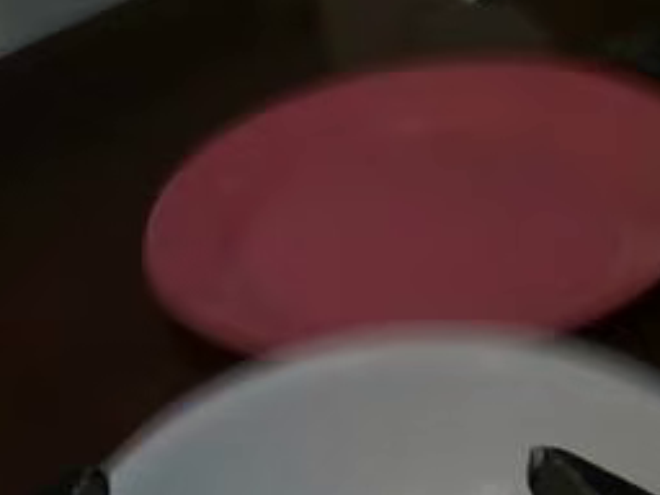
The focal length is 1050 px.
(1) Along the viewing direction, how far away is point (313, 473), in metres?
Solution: 0.244 metres
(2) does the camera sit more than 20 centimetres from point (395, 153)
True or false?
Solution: true
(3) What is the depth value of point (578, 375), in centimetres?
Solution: 23.9 centimetres
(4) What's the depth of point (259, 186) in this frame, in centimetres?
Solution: 42.0 centimetres
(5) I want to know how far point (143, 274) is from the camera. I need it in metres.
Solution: 0.393 metres
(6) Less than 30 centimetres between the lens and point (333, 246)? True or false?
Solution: false
